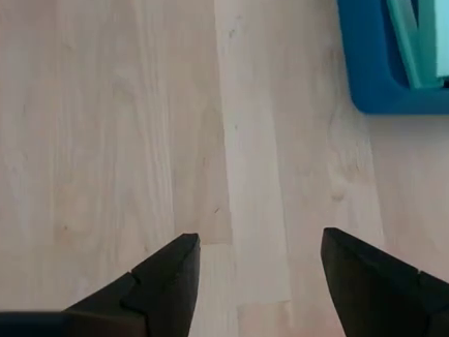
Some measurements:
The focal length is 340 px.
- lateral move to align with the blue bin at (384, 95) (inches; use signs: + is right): 5
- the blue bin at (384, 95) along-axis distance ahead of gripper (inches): 8
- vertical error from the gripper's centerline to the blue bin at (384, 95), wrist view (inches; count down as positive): -1
